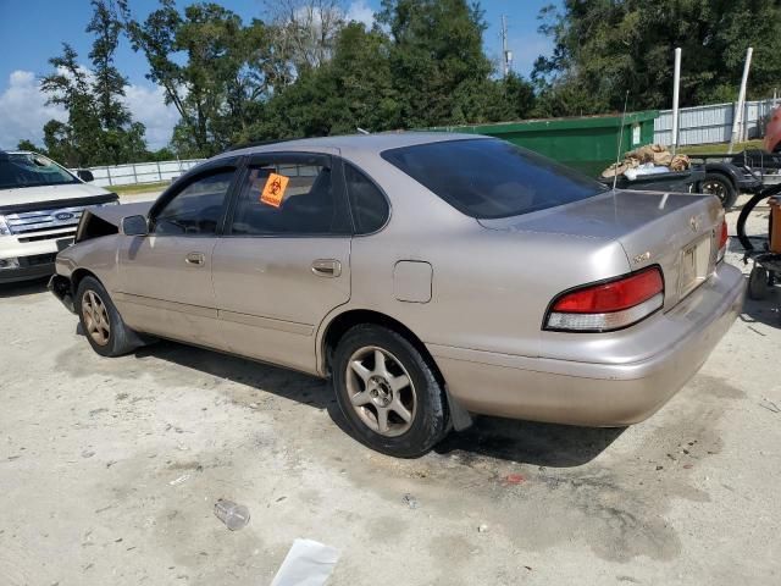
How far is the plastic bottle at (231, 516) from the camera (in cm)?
310.2
